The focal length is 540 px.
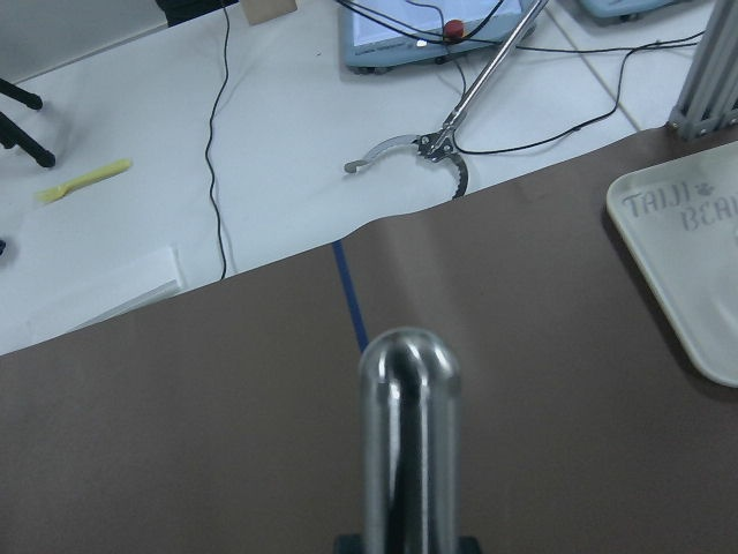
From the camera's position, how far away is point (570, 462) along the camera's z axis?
0.418m

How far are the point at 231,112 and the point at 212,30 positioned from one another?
24.0 cm

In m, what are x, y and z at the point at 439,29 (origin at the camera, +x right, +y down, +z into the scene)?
(0.108, -0.384, 0.822)

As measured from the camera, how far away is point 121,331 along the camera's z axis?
562 mm

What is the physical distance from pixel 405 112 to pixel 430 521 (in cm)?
75.2

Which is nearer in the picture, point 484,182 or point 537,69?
point 484,182

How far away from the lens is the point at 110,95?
3.170 feet

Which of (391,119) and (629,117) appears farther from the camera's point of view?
(391,119)

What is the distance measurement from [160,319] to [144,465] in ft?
0.489

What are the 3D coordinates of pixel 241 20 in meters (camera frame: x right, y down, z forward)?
(-0.239, -0.486, 1.001)

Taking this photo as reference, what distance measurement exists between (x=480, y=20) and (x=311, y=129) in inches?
12.08

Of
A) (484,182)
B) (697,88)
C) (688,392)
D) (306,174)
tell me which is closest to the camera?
(688,392)

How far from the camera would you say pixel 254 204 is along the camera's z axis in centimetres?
76.5

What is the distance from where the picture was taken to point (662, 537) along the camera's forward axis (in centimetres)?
38.2

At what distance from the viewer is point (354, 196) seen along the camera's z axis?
73.7 cm

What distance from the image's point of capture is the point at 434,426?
0.106m

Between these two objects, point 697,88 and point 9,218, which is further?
point 9,218

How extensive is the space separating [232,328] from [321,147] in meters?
0.362

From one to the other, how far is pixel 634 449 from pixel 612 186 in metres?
0.248

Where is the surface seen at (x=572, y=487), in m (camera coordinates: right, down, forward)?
(0.155, 0.158, 0.409)

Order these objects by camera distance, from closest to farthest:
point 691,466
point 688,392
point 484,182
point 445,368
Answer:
point 445,368, point 691,466, point 688,392, point 484,182

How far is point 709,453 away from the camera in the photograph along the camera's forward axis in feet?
1.322

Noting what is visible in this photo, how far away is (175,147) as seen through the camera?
2.823 ft
